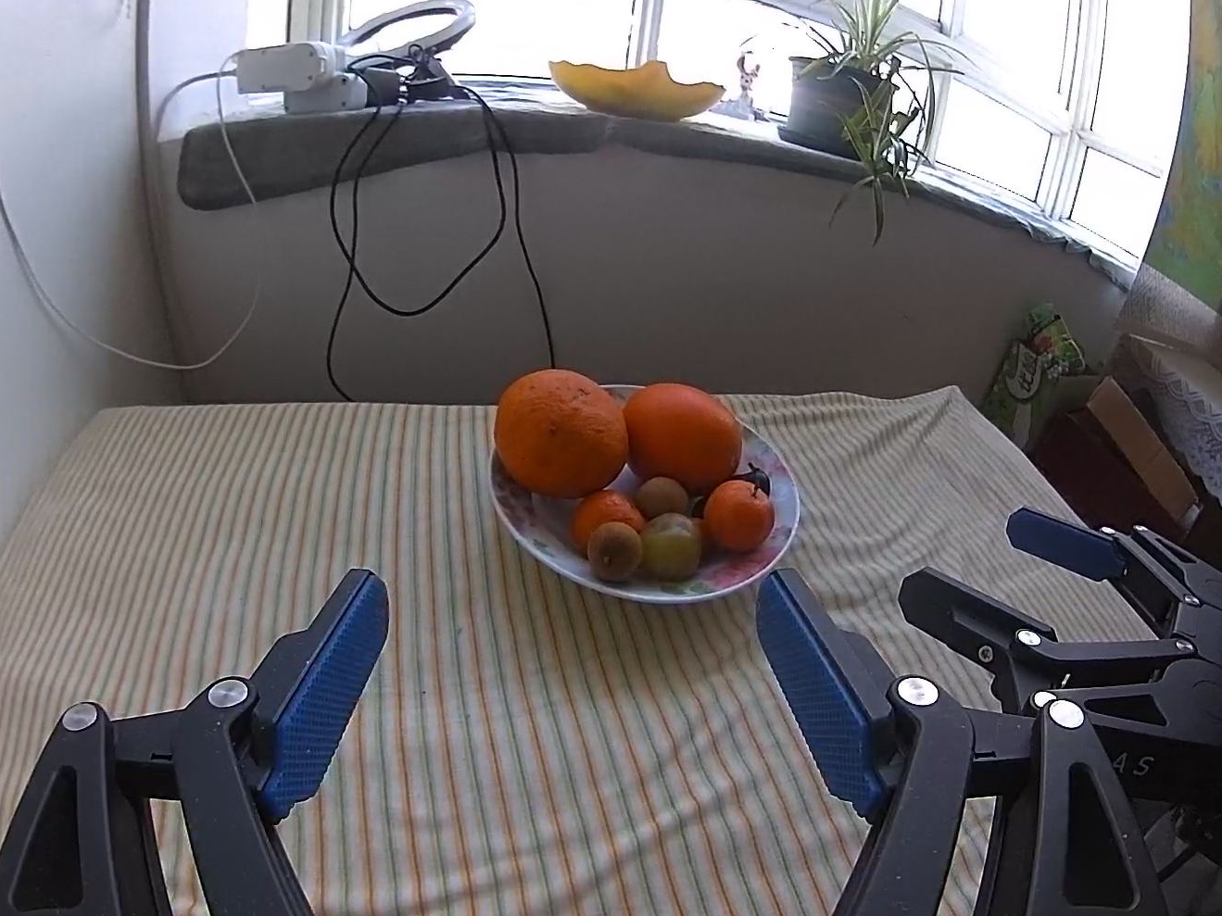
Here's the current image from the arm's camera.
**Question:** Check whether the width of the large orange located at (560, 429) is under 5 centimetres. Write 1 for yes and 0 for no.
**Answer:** 0

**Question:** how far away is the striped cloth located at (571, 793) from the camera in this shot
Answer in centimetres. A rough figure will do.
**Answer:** ~20 centimetres

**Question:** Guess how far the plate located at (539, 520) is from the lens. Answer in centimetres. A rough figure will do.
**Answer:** ~30 centimetres

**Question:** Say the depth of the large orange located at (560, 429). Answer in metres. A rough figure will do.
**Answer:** ~0.28 metres

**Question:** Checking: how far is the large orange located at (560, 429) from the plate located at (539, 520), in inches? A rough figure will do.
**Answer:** ~2 inches

